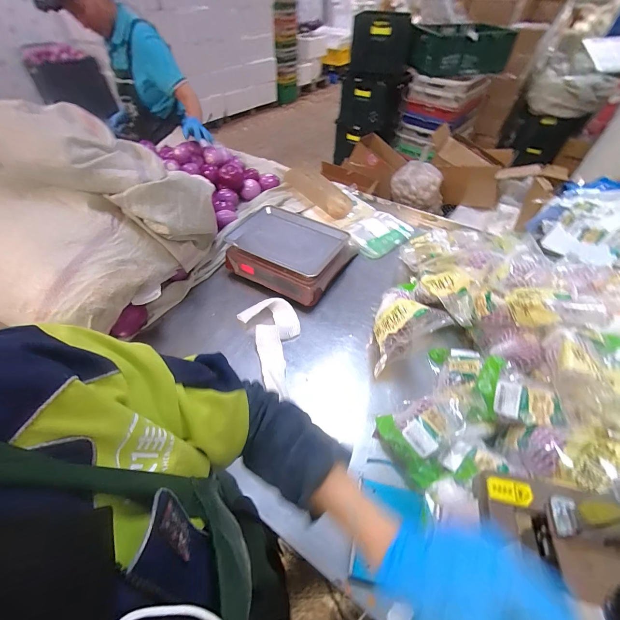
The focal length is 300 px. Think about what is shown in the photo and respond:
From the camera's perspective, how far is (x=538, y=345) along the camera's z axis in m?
0.66

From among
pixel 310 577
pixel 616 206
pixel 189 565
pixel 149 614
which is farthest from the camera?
pixel 616 206

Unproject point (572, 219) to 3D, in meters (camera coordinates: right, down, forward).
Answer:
(1.052, -0.360, 1.192)

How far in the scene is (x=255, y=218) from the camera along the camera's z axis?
102.4 centimetres

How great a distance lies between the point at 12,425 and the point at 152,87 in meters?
1.91

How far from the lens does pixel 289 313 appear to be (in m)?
0.83

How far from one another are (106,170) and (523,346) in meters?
0.99

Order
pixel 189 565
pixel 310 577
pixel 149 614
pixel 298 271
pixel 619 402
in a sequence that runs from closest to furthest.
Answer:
pixel 149 614 → pixel 189 565 → pixel 619 402 → pixel 298 271 → pixel 310 577

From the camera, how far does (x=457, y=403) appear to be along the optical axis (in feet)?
1.92

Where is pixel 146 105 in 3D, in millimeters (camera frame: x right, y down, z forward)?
(-853, -1065, 1555)

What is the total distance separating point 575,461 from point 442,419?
19.9 centimetres

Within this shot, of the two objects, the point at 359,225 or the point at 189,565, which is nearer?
the point at 189,565

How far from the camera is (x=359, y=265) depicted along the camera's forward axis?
103.9 cm

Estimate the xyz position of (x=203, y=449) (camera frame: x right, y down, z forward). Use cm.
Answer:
(-10.0, 13.0, 27.7)

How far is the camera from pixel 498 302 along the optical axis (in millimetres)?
702

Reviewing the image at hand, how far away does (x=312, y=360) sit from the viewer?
0.77m

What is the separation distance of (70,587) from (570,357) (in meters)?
0.72

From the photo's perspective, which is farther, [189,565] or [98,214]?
[98,214]

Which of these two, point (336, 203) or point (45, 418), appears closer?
point (45, 418)

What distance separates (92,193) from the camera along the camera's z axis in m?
0.67

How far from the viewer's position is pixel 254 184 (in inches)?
51.57

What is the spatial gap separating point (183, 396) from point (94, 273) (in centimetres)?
52.2

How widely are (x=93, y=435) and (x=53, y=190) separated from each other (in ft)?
2.27
